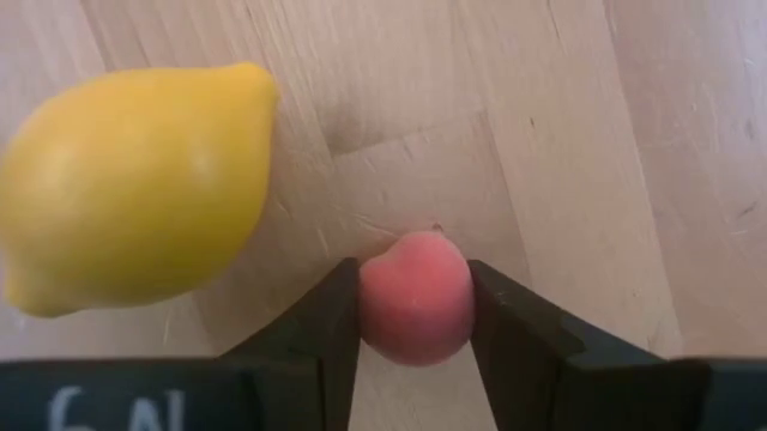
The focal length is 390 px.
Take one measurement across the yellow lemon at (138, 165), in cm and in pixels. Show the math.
True span ≈ 4.4 cm
Edge pixels: (132, 71), (147, 302)
Span in the image = √((147 − 132)² + (302 − 71)²) = 231 px
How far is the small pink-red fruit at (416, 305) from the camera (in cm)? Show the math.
True span ≈ 3.4 cm
Edge pixels: (416, 232), (416, 365)
Span in the image = 365 − 232 = 133 px
Depth = focal length × true span ÷ span in the image = 390 × 3.4 ÷ 133 = 10.0 cm
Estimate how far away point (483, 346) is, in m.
0.094
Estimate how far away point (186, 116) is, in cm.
7.1
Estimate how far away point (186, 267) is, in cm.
7.1
